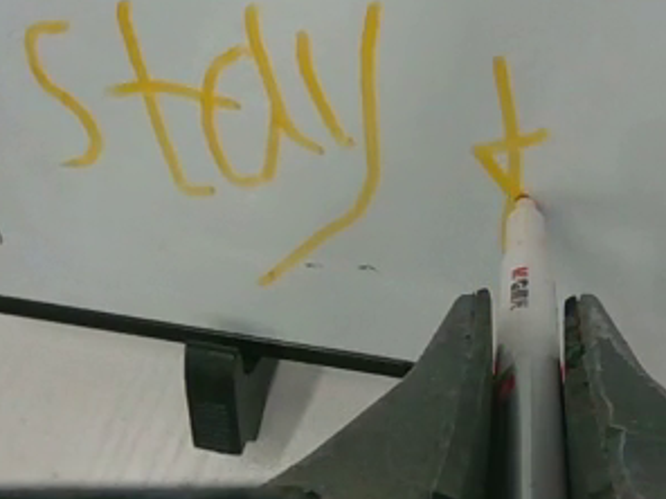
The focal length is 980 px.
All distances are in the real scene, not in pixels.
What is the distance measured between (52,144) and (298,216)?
0.063 meters

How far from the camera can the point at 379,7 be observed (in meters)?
0.209

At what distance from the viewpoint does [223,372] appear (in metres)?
0.262

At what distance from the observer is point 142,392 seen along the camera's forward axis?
0.928ft

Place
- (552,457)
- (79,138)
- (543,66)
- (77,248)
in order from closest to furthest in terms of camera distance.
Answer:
(552,457), (543,66), (79,138), (77,248)

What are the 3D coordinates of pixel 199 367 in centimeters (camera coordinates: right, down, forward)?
(-3.2, 3.0, 26.4)

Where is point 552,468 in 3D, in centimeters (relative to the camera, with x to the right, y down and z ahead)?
(2.3, 2.3, 10.0)

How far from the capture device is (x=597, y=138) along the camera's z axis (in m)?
0.210

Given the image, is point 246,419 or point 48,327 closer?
point 246,419

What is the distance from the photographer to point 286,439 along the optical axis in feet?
0.899

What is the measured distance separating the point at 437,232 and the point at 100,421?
109 millimetres

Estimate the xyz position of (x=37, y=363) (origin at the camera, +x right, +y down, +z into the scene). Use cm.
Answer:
(-7.8, 3.1, 29.1)

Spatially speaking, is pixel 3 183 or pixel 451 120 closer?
pixel 451 120

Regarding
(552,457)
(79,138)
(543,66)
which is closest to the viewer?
(552,457)

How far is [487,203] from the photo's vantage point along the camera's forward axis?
0.229m

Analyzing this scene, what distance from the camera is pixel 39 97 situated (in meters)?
0.251

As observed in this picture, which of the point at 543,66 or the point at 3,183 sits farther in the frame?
the point at 3,183

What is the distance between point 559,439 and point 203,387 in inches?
6.64

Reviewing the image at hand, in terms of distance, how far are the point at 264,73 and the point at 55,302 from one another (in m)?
0.101

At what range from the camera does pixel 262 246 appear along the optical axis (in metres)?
0.256

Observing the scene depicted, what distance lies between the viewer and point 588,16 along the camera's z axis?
0.639 ft

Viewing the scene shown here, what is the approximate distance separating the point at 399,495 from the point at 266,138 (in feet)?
0.552

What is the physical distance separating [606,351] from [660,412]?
19 millimetres
